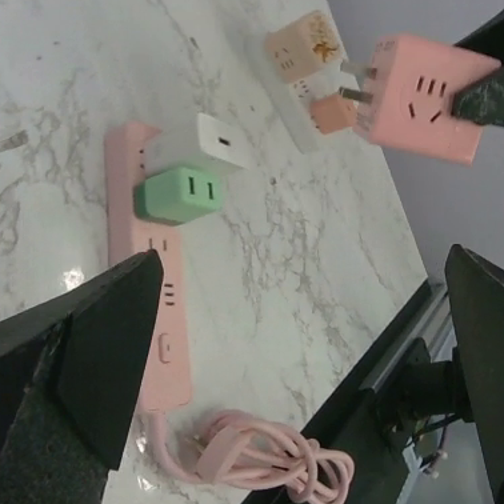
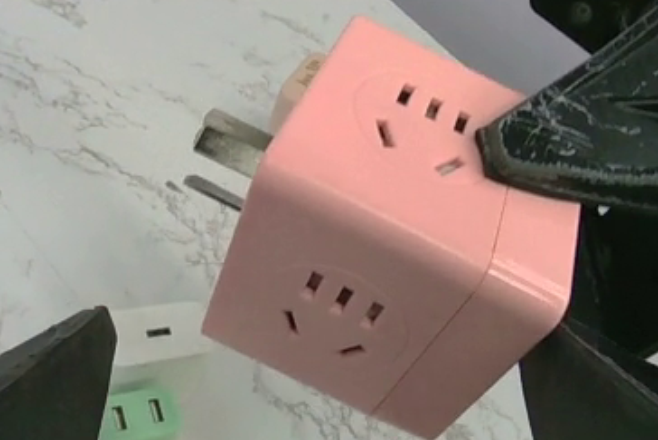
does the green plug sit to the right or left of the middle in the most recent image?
left
